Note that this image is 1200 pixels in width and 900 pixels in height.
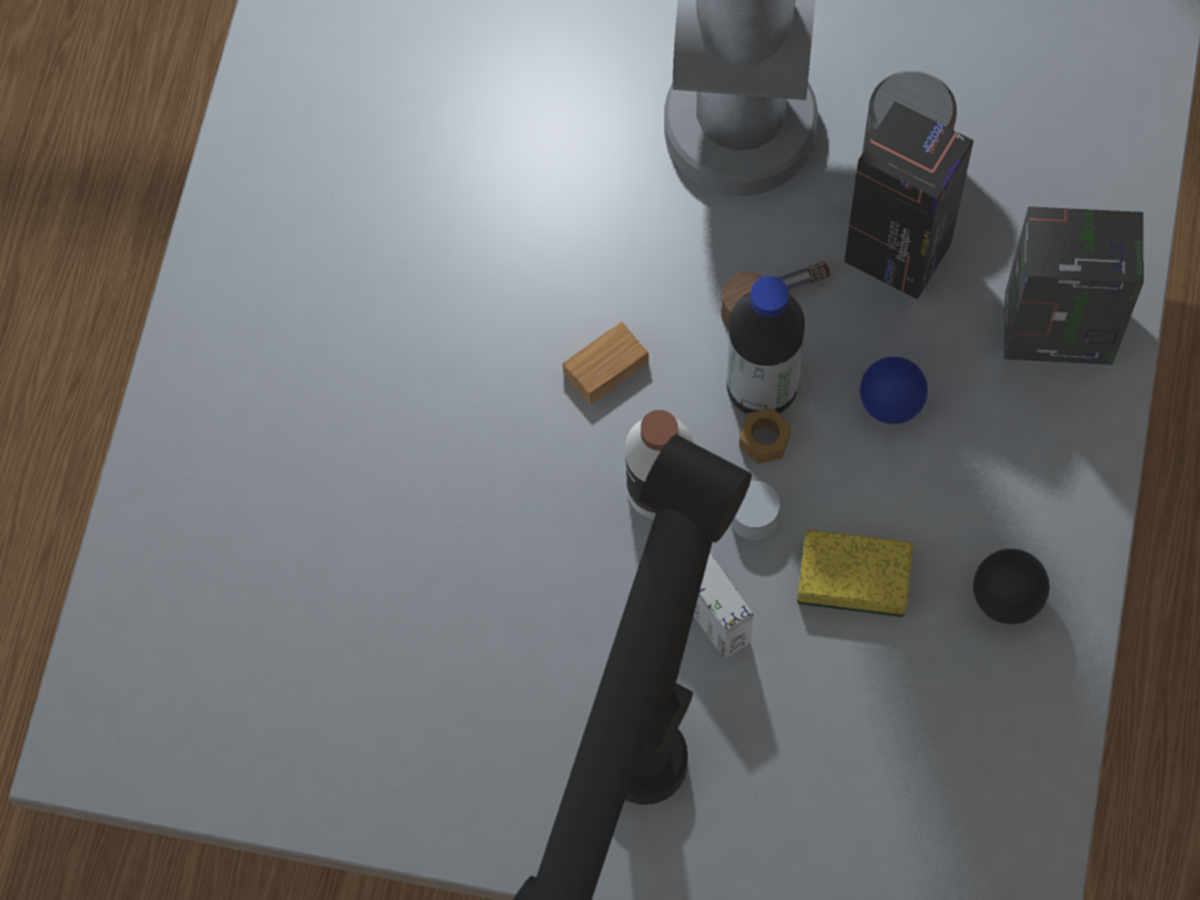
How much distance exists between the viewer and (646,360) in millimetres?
2304

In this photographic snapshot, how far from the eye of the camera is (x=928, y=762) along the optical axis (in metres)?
2.177

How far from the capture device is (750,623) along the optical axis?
85.32 inches

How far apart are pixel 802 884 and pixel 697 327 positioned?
48.9 centimetres

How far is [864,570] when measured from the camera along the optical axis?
2212mm

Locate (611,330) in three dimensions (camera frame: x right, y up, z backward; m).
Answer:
(0.010, 0.101, -2.300)

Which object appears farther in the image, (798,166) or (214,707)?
(798,166)

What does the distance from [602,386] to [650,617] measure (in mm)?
536

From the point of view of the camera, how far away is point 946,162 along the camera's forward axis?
2.166 meters

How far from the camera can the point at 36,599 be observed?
3106 mm

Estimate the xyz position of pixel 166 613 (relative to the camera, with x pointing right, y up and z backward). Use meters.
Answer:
(-0.358, -0.135, -2.239)

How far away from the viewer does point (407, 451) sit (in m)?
2.288

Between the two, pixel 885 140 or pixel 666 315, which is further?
pixel 666 315

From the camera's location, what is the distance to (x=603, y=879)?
2148 millimetres

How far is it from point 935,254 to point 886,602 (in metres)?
0.307

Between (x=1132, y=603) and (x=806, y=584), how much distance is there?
0.970 metres

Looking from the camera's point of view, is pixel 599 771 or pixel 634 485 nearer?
pixel 599 771
